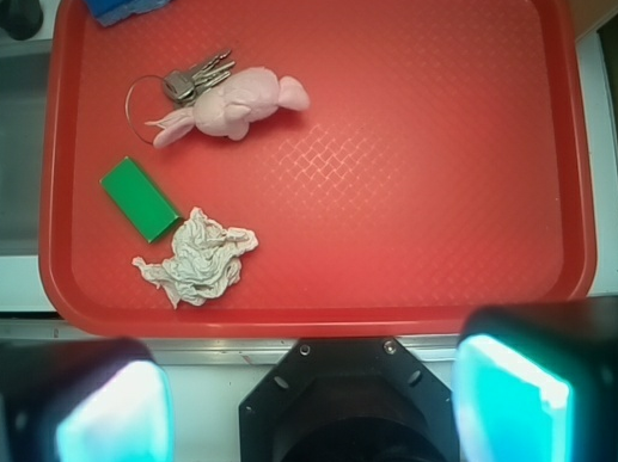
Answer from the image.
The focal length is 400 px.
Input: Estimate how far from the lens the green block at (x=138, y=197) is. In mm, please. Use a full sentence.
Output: The green block at (x=138, y=197) is at a depth of 294 mm.
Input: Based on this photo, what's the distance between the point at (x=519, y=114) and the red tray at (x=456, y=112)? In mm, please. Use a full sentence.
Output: The vector from the point at (x=519, y=114) to the red tray at (x=456, y=112) has a length of 53 mm.
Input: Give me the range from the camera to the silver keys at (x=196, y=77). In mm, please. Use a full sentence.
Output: Relative to the camera, the silver keys at (x=196, y=77) sit at a depth of 306 mm.
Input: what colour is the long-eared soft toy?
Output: pale pink
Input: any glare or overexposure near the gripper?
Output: yes, bright cyan-white glow on both fingertips
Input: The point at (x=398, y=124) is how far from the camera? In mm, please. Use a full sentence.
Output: The distance from the camera to the point at (x=398, y=124) is 307 mm.
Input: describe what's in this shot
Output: A wrist-camera view of a red tray holding a bunch of keys, a soft toy, a green block, a crumpled whitish piece of paper or cloth and part of a blue object, with gripper parts along the bottom edge.
